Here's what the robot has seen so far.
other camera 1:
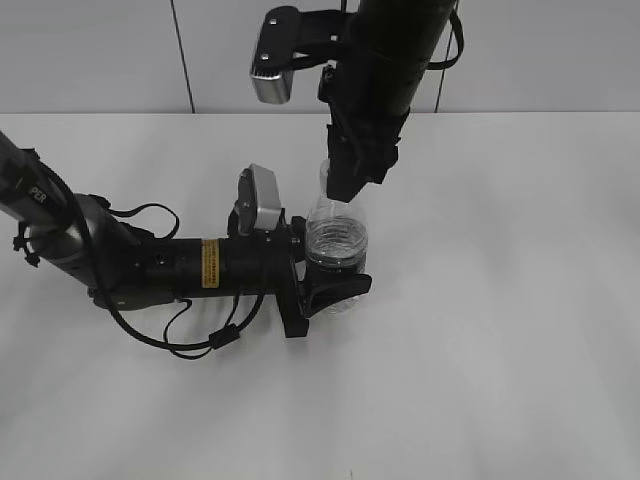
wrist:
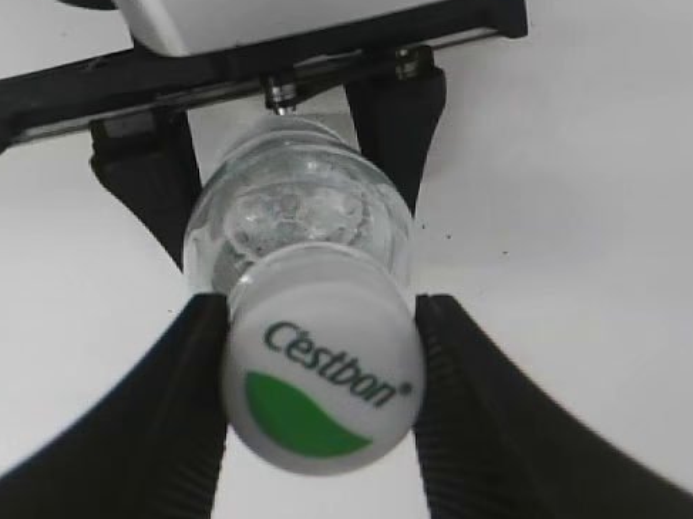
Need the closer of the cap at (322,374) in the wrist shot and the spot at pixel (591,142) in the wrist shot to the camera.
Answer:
the cap at (322,374) in the wrist shot
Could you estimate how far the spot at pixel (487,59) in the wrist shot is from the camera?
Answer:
27.0 centimeters
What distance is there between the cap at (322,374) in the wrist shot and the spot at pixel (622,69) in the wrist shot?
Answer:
22.3 centimeters
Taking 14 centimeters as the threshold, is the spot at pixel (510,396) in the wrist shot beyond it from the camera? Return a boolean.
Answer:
false
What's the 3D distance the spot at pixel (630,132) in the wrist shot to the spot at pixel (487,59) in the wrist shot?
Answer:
6.6 centimeters
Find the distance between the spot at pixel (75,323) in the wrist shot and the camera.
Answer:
27.9 centimeters
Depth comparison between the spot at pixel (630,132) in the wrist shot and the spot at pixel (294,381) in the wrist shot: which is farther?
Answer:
the spot at pixel (630,132) in the wrist shot
